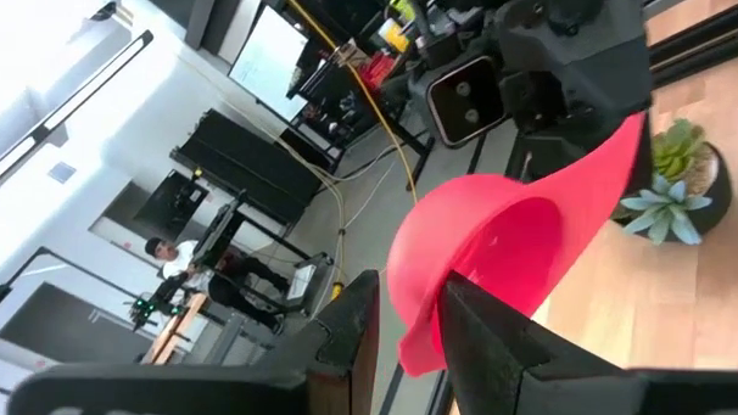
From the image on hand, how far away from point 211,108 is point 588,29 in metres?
4.335

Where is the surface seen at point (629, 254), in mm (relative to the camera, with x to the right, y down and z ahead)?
(282, 52, 422)

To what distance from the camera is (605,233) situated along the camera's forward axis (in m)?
0.465

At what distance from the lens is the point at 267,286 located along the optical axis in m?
3.645

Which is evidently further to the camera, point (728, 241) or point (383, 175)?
point (383, 175)

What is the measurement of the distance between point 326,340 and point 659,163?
15.76 inches

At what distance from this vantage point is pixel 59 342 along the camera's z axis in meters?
3.631

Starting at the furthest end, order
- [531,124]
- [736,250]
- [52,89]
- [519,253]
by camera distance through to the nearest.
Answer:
[52,89] > [736,250] > [531,124] > [519,253]

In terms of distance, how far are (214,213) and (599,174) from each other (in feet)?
12.172

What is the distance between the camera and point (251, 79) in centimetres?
338.2

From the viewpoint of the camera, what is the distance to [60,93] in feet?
11.929

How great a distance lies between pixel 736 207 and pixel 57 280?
4.722 meters

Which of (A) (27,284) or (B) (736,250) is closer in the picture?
(B) (736,250)

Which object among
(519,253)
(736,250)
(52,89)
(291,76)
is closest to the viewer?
(519,253)

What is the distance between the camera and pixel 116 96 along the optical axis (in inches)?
149.84

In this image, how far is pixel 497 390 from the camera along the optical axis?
0.217 ft

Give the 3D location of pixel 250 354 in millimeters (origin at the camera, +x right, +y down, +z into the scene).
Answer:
(-947, 1176, 3109)

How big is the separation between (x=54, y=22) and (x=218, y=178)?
1856mm

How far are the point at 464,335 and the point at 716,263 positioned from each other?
39.7 centimetres

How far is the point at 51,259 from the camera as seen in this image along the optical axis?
3.662m

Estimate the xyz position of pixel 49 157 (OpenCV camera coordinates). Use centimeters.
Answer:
(-300.6, -46.9, 368.5)

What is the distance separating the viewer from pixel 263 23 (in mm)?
3124

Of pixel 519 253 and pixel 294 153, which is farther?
pixel 294 153
